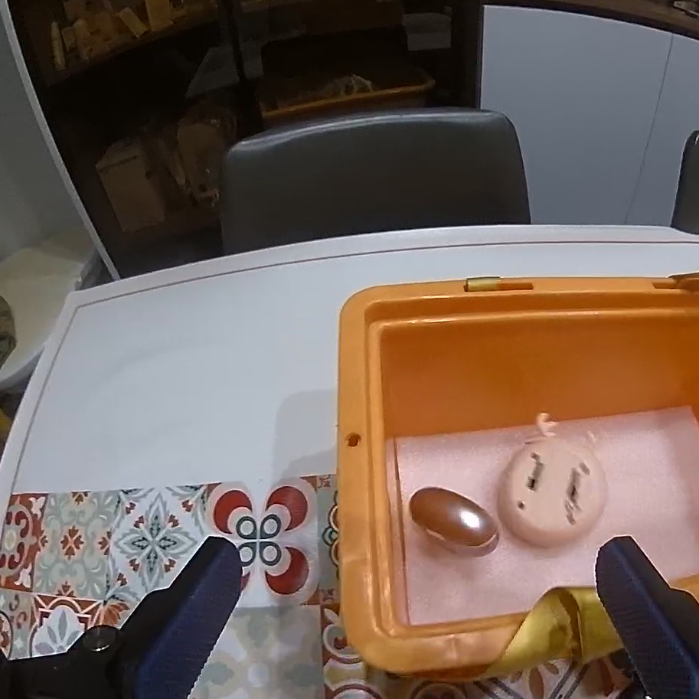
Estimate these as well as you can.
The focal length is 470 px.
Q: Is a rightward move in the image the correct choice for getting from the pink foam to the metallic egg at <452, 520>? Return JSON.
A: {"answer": "no"}
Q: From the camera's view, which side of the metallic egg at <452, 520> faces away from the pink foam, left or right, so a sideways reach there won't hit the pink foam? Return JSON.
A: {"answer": "left"}
